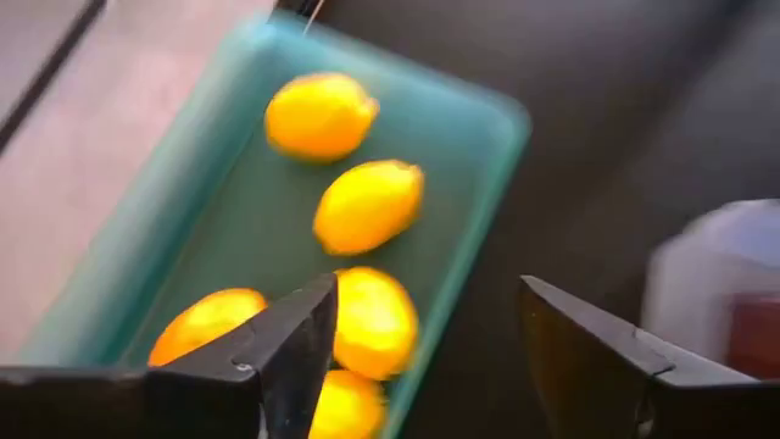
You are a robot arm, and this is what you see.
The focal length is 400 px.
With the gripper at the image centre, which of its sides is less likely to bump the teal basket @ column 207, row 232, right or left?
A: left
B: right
B: right
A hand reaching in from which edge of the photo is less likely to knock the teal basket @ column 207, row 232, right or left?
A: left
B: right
B: right
